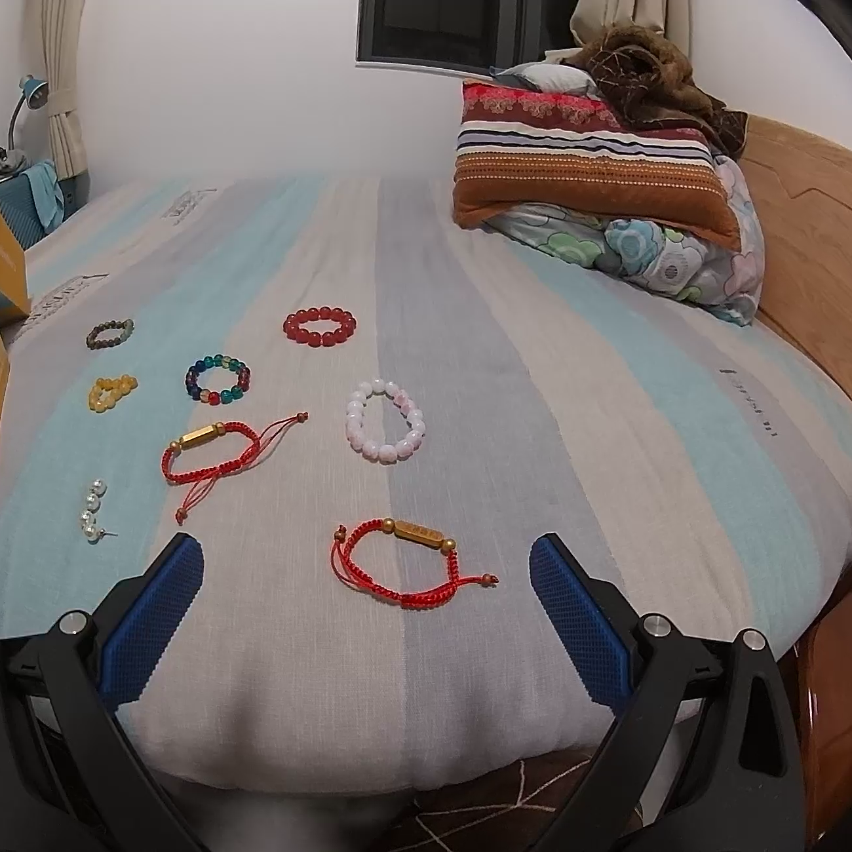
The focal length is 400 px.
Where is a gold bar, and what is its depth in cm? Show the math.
Position in the image: (405, 531)
Edge pixels: (394, 527), (442, 541)
Span in the image = sqrt((442 - 394)^2 + (541 - 527)^2) = 50 px
True span ≈ 2.9 cm
Depth = focal length * true span / span in the image = 400 * 2.9 / 50 = 23.2 cm
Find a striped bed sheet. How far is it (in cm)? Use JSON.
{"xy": [700, 465], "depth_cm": 28.6}
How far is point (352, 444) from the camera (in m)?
0.285
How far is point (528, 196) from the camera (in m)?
0.725
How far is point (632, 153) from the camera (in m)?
0.563
